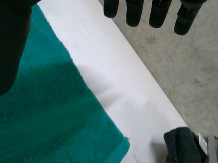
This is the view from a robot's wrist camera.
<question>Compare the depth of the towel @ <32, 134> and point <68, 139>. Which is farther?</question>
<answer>point <68, 139></answer>
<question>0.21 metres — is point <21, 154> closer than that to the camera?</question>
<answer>yep</answer>
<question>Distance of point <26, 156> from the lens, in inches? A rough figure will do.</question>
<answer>about 6 inches</answer>
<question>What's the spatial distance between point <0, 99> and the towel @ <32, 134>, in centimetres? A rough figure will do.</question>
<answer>about 4 centimetres</answer>
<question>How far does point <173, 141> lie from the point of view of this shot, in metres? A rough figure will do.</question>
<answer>about 0.28 metres</answer>
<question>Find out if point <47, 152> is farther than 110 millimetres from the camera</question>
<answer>yep</answer>
